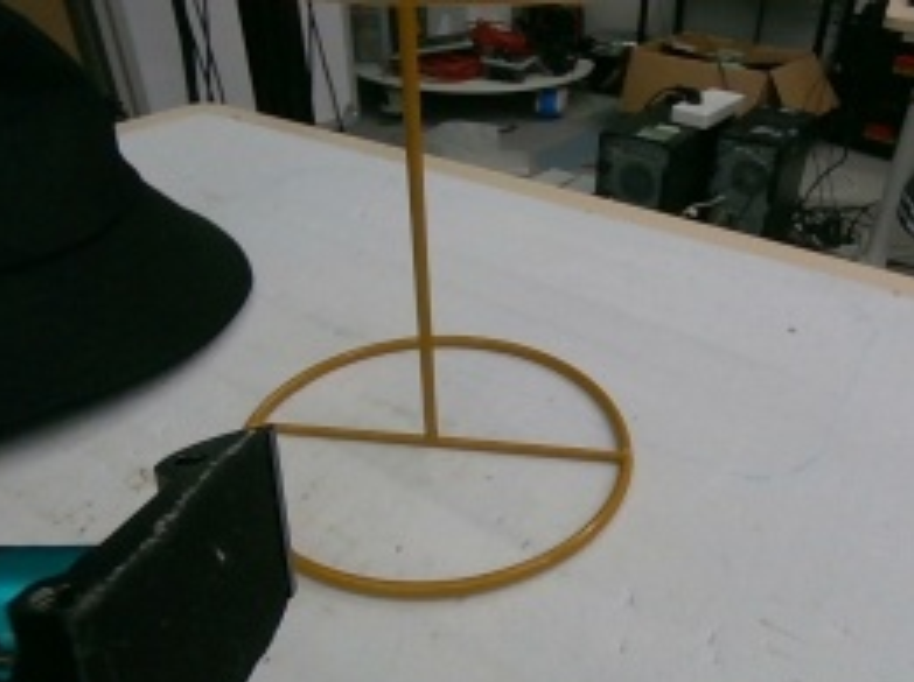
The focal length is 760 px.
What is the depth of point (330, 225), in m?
0.482
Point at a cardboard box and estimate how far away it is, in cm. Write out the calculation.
Position in the image: (772, 75)
Endpoints: (628, 71), (821, 71)
Apparent size = 821 - 628 = 193 px
Actual size ~ 63.1 cm
Distance from the camera = focal length * actual size / apparent size = 760 * 63.1 / 193 = 248.5 cm
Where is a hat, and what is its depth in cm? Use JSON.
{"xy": [15, 285], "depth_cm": 33.1}
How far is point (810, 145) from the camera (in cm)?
179.8
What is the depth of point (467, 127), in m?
2.636
